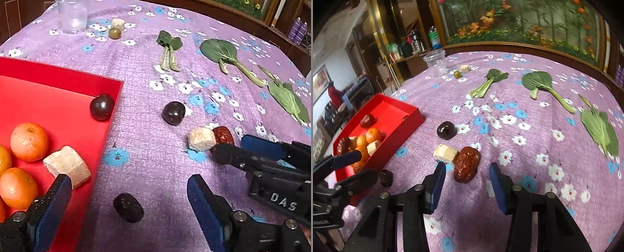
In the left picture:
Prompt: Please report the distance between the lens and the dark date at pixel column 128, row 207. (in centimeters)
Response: approx. 14 centimeters

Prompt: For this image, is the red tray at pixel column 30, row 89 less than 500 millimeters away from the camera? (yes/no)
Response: yes

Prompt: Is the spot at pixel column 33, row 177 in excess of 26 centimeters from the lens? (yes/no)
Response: no

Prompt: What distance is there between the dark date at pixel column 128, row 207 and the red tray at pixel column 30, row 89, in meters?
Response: approx. 0.19 meters

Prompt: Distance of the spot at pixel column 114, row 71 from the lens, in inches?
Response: approx. 11 inches

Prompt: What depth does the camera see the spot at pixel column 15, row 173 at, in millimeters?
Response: approx. 114 millimeters

